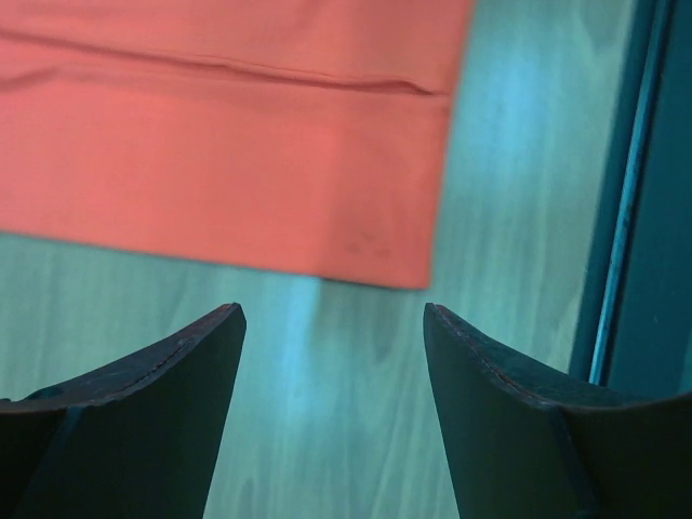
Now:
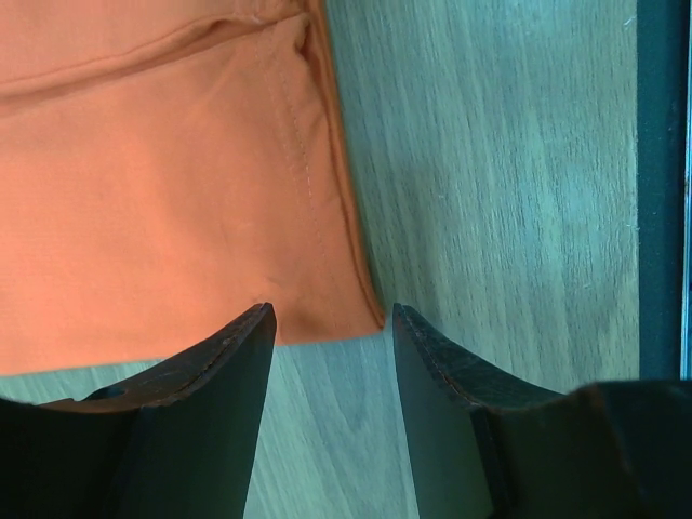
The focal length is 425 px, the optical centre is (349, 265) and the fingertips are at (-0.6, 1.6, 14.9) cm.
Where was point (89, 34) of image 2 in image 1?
[327, 57]
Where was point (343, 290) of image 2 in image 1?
[411, 255]
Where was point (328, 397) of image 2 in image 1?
[366, 329]
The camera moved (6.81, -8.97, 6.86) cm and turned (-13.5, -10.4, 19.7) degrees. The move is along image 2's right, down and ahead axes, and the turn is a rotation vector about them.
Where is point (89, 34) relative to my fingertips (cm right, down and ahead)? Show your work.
Match in image 1: (327, 57)
Lens distortion: small
With the camera's turn undone = (327, 57) rotated by (13.5, 10.4, -19.7) degrees = (307, -71)
Disparity in x = 307 - 89 = 218 px
Pixels from centre = 307 - 349 = -42 px
Depth = (focal length · move right - pixels from centre · move ahead) / disparity = (425 · 6.81 - (-42) · 6.86) / 218 = (2894.25 - (-288.12)) / 218 = 3182.37 / 218 = 14.6 cm
Right of the camera ≈ -9.1 cm
Down from the camera ≈ -8.1 cm
From the fingertips = (right, down, depth) - fingertips = (-9.1, -8.1, 14.6) - (-0.6, 1.6, 14.9) = (-8.5, -9.7, -0.3) cm
If I closed now, would that point be between the fingertips? no
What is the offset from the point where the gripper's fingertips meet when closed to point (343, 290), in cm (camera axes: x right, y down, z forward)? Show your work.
Match in image 1: (411, 255)
Lens distortion: small
With the camera's turn undone = (411, 255) rotated by (13.5, 10.4, -19.7) degrees = (470, 115)
Disparity in y = 115 - 290 = -175 px
Pixels from centre = 115 - 265 = -150 px
Depth = (focal length · move down - pixels from centre · move ahead) / disparity = (425 · (-8.97) - (-150) · 6.86) / (-175) = (-3812.25 - (-1029)) / (-175) = -2783.25 / (-175) = 15.9 cm
Right of the camera = (x - centre x) · depth / focal length = (343 - 349) · 15.9 / 425 = -0.2 cm
Down from the camera = (y - centre y) · depth / focal length = (290 - 265) · 15.9 / 425 = 0.9 cm
From the fingertips = (right, down, depth) - fingertips = (-0.2, 0.9, 15.9) - (-0.6, 1.6, 14.9) = (0.4, -0.7, 1.0) cm
If I closed now, would that point be between the fingertips? maybe
